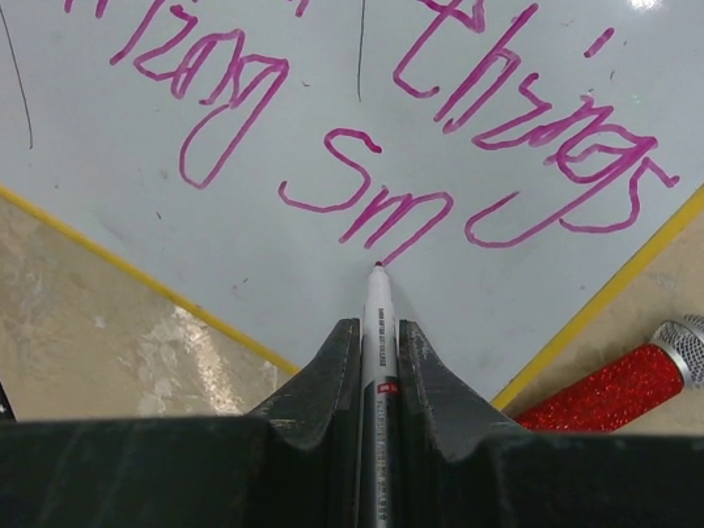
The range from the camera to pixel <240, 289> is 22.3 cm.
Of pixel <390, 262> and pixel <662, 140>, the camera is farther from pixel <390, 262>.
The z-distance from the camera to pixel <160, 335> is 35.2 cm.
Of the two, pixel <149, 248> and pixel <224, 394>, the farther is pixel <224, 394>.
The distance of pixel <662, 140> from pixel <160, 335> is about 31.1 cm.
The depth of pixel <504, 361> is 20.3 cm.
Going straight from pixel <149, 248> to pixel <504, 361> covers 15.6 cm.
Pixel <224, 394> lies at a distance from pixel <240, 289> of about 15.3 cm.
